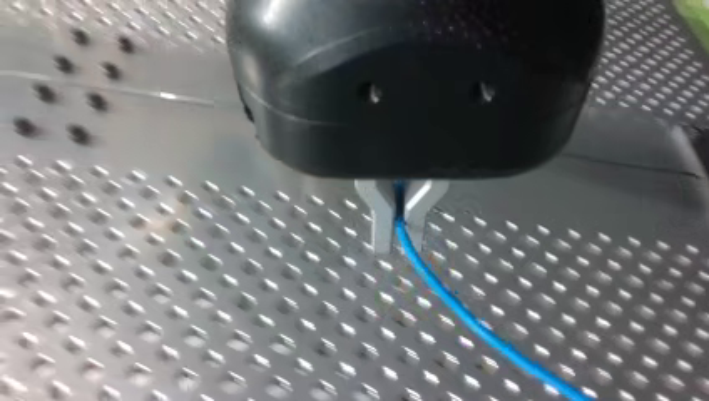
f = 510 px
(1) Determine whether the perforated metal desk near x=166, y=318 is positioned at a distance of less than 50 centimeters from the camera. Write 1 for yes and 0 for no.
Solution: 1
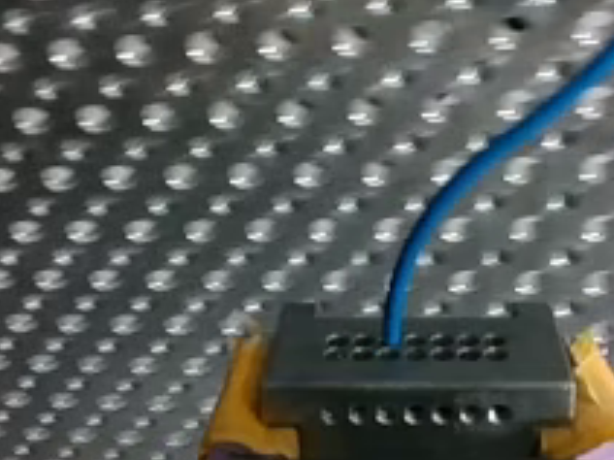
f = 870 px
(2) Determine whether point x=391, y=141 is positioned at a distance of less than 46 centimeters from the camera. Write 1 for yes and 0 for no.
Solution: 1
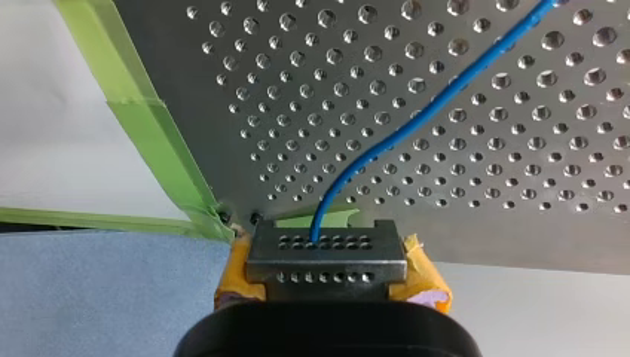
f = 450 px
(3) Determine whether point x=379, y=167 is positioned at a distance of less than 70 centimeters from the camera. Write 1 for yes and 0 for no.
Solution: 1
